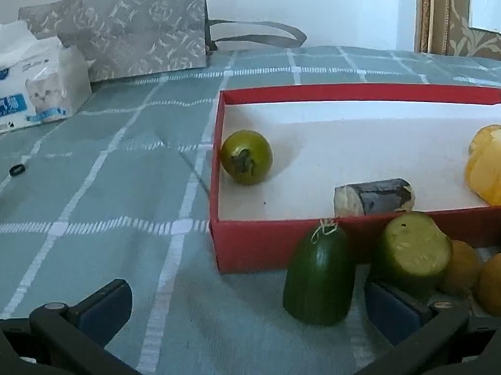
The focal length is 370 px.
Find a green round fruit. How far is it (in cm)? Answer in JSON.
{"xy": [246, 153], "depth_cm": 23.1}
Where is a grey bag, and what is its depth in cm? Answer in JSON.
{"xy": [126, 34], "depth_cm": 46.2}
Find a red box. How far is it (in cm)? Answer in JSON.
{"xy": [246, 245], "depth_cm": 17.3}
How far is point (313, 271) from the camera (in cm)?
14.7
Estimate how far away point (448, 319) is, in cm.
8.3
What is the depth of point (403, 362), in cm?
6.8
